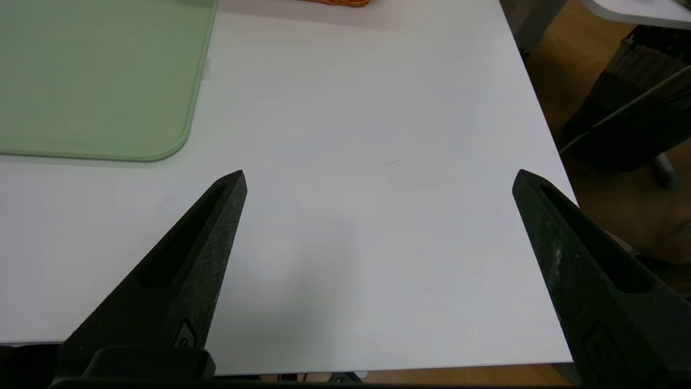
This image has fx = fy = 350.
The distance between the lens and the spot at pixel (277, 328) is 260 mm.
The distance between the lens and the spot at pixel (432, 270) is 302 mm.
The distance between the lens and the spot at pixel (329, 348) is 259 mm.
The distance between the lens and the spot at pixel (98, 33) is 362 mm.
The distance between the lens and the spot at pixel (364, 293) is 283 mm.
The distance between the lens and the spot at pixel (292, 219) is 303 mm.
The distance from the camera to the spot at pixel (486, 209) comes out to 341 mm.
